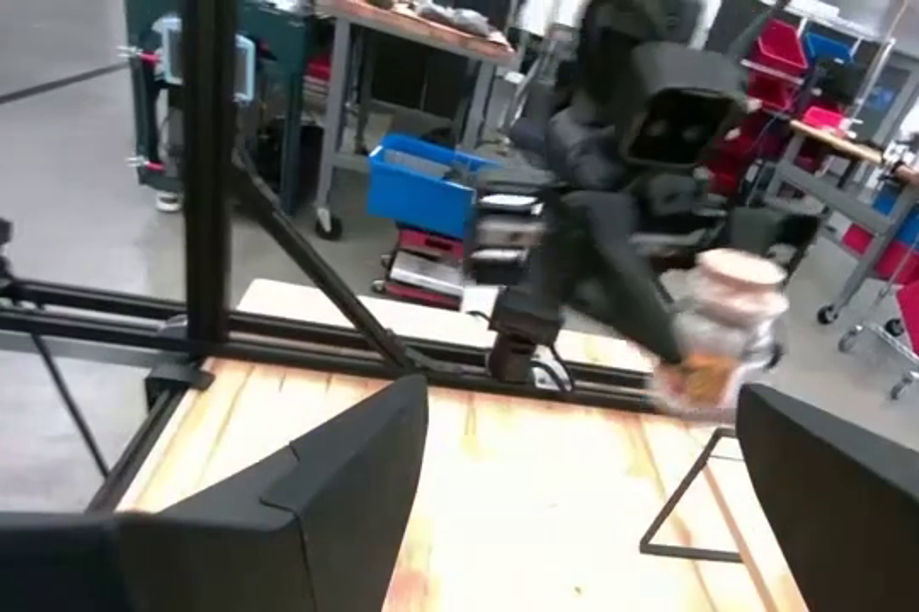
L/R offset to the tiny jar from the tips?
Answer:
right 5.8 centimeters
How far is it, along the gripper's heading, from the fingertips to the tiny jar?
Answer:
approx. 8.4 centimeters
